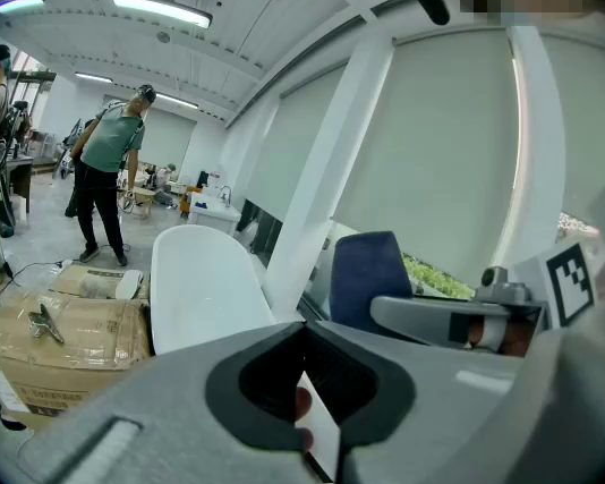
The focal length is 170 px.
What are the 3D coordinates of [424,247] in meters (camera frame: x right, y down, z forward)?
(0.491, 0.024, 0.602)

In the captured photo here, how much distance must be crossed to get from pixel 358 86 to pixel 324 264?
123.7cm

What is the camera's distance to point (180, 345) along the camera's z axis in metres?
0.871

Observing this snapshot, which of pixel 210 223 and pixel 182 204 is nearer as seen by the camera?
pixel 210 223

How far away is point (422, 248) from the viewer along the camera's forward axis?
1.995 feet

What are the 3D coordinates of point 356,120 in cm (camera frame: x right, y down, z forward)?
(30.5, -69.4, 82.9)

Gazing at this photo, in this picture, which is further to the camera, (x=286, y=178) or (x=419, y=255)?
(x=286, y=178)

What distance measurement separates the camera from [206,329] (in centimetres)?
108.6

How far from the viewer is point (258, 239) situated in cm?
188.7

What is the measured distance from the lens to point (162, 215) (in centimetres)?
291.9

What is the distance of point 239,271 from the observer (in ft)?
4.354

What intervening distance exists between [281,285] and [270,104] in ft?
8.152

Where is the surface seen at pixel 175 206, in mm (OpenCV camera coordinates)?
(-3138, -860, 3616)

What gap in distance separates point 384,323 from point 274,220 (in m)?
1.829

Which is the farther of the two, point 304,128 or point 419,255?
point 304,128

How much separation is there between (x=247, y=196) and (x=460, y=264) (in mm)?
2266

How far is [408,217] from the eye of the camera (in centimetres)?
66.6

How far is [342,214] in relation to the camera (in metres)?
0.936

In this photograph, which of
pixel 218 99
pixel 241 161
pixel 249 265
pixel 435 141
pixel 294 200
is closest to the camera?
pixel 435 141

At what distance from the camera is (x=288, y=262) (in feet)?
3.221

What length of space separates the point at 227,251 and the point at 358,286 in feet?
4.753

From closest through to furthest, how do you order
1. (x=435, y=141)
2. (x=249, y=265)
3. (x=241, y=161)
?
(x=435, y=141) → (x=249, y=265) → (x=241, y=161)

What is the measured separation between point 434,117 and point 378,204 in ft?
1.728
